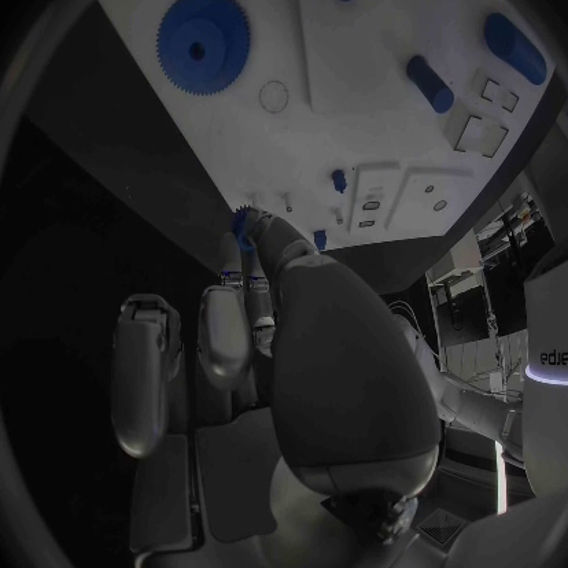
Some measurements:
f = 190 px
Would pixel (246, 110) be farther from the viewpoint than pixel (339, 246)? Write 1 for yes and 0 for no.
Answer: 0
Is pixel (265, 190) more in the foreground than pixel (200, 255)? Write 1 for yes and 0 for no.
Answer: 1
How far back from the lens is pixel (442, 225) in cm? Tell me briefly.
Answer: Roughly 26.0 cm.
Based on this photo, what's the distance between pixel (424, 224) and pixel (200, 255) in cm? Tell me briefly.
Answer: My estimate is 39.7 cm.
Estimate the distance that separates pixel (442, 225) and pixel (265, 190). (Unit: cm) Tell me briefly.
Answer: About 31.9 cm.
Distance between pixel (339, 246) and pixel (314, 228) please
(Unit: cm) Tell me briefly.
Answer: 7.7 cm
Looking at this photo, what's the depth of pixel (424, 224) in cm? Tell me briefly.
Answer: Approximately 25.8 cm.
